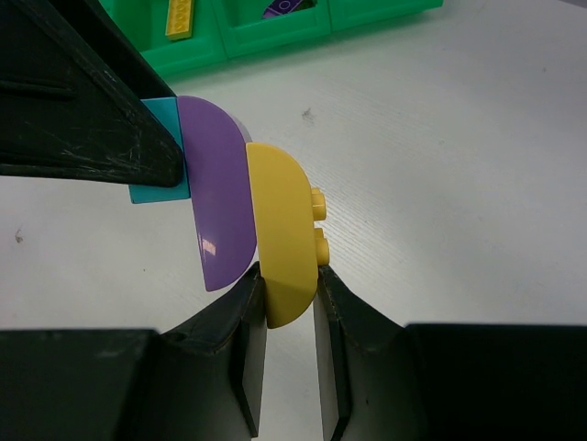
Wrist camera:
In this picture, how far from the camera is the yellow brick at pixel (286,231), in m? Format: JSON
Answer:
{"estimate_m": 0.119}
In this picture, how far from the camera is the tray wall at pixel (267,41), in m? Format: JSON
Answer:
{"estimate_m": 0.398}
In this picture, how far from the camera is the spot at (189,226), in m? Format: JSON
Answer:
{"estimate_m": 0.374}
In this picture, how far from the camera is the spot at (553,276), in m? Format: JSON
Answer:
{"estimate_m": 0.294}
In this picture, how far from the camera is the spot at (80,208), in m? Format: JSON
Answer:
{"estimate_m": 0.409}
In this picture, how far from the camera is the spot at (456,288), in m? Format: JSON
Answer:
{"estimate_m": 0.305}
